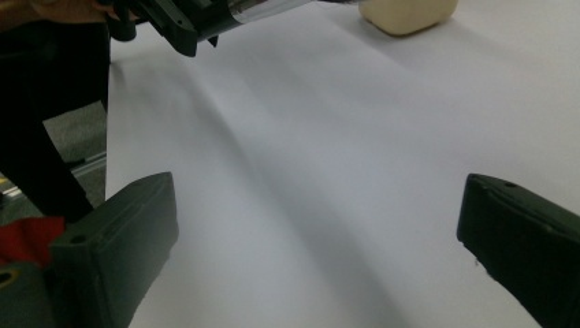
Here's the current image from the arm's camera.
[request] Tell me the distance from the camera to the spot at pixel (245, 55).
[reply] 0.330 metres
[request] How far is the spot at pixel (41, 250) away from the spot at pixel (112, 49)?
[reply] 0.270 metres
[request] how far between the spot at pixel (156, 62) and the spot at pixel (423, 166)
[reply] 0.318 metres
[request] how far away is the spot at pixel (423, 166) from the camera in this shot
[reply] 0.197 metres
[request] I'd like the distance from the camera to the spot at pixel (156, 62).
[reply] 0.354 metres
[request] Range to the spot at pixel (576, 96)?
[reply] 0.215 metres
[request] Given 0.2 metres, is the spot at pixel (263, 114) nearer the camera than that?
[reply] no
